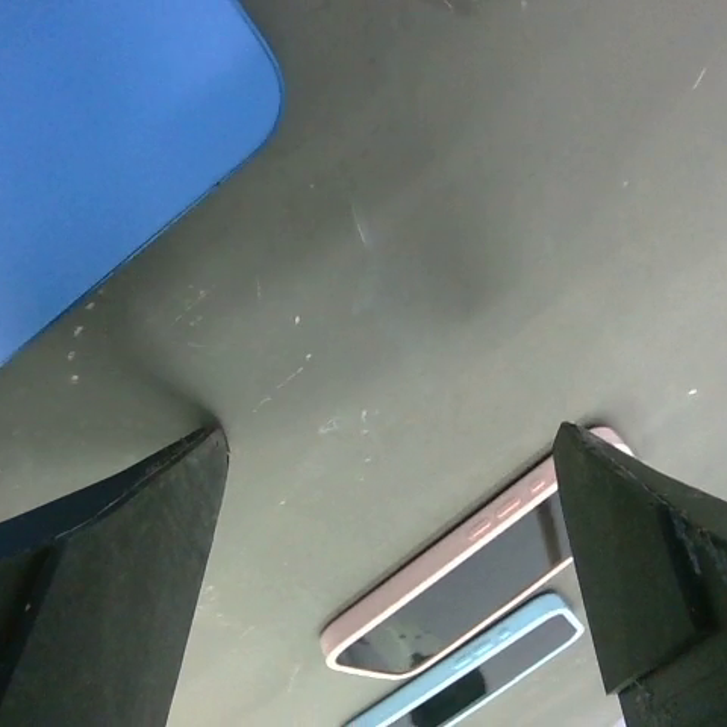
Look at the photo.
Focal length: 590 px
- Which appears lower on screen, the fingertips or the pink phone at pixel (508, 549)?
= The pink phone at pixel (508, 549).
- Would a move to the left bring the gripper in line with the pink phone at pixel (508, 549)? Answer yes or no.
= No.
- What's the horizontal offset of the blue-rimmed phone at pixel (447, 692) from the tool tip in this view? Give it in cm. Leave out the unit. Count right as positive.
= +3.6
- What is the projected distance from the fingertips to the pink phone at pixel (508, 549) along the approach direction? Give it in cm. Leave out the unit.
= 1.7
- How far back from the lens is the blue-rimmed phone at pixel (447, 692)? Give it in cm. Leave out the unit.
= 33.3
